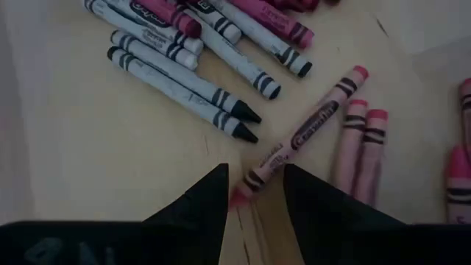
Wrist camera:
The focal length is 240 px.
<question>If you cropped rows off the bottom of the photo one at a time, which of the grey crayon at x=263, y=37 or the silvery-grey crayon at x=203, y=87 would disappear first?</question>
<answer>The silvery-grey crayon.</answer>
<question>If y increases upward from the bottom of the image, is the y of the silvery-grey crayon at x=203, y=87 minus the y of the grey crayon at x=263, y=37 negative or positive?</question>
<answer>Negative.</answer>
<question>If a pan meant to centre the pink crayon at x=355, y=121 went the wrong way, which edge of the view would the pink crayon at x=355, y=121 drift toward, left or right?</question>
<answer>Right.</answer>
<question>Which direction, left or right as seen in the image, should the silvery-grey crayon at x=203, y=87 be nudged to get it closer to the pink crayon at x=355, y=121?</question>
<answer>Right.</answer>
